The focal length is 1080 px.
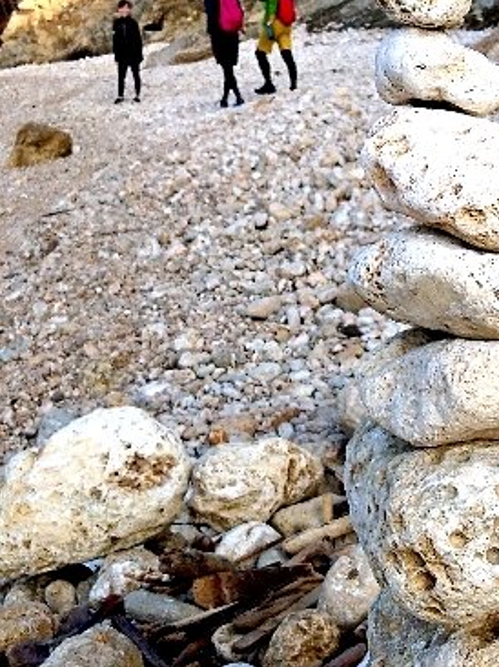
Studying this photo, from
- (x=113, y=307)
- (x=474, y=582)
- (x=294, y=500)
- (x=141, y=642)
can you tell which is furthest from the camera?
(x=113, y=307)

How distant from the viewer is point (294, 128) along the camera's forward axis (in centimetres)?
1140

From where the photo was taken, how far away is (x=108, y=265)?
9204 millimetres

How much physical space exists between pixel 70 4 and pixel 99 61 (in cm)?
444

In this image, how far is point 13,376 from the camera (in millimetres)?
7986

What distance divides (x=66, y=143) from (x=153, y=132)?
1061 millimetres

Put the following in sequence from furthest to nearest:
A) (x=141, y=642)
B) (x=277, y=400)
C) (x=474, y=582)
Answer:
1. (x=277, y=400)
2. (x=141, y=642)
3. (x=474, y=582)

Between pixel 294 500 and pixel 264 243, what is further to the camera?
pixel 264 243

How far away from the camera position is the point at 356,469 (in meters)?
3.10

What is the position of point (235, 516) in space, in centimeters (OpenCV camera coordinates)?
(-7, 89, 524)

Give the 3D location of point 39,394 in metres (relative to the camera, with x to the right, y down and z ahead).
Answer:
(-1.50, 0.44, 7.67)

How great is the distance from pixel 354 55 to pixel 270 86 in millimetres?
2294

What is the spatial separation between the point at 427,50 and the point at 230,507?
2.83 meters

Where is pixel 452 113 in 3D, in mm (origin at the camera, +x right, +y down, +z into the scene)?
(558, -602, 2960)

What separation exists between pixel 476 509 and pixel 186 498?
301 cm

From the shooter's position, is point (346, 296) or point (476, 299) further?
point (346, 296)

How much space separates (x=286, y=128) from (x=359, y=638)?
813 centimetres

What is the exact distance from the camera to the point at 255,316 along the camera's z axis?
25.9ft

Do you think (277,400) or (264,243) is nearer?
(277,400)

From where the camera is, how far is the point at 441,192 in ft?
9.00

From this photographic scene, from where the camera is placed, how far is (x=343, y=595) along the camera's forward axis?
13.6ft

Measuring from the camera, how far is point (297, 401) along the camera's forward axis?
6.63 m

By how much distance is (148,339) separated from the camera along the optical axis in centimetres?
791
